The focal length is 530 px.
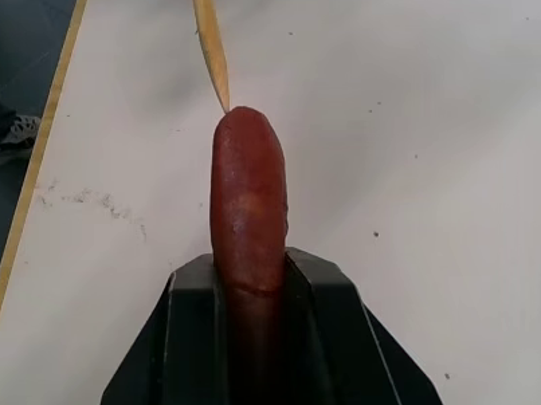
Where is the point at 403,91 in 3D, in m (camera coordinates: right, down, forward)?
(0.059, -0.049, 0.245)

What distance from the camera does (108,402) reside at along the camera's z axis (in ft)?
0.20

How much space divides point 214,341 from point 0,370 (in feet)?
0.45

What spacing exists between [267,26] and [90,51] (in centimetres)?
8.7

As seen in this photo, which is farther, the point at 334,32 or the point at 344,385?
the point at 334,32

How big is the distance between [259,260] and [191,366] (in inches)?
0.95

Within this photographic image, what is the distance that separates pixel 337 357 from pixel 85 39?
0.24m

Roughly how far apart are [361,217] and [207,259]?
127 millimetres

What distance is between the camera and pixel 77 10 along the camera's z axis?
0.885ft

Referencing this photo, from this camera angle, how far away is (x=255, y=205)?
0.09 m

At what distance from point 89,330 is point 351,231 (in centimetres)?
10.3

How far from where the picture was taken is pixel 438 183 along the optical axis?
0.715 feet

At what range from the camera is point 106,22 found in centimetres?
26.6

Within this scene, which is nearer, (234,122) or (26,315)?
(234,122)

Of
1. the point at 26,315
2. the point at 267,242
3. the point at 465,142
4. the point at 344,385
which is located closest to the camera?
the point at 344,385

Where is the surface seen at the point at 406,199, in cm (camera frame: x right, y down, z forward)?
(5.3, -0.1, 21.4)

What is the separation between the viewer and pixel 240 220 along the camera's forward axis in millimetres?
84

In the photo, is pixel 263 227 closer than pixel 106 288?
Yes

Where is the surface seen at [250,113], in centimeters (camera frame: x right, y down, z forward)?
(-0.4, -1.6, 9.5)

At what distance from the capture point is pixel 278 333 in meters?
0.08

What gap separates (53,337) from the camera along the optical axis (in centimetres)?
17.9

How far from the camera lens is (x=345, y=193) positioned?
0.21m

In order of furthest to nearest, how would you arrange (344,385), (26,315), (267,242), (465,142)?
(465,142), (26,315), (267,242), (344,385)
